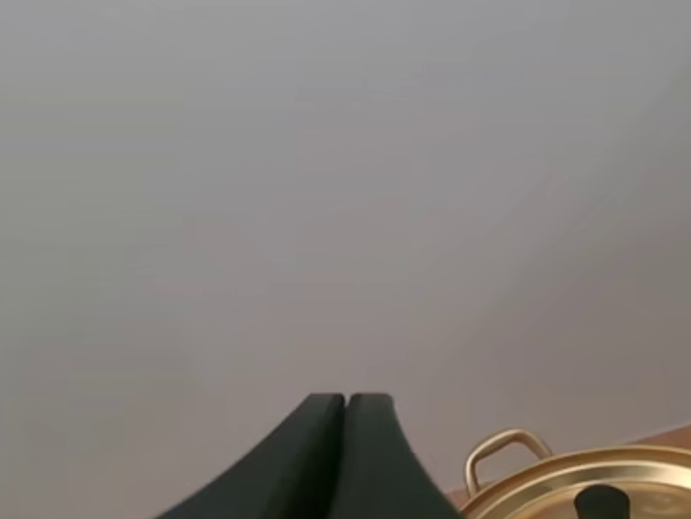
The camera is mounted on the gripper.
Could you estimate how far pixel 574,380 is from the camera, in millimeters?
493
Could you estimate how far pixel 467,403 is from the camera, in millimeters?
503
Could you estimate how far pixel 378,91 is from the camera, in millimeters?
453
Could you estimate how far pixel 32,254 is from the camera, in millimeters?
493
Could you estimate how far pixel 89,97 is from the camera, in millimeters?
465
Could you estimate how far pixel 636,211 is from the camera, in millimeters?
461
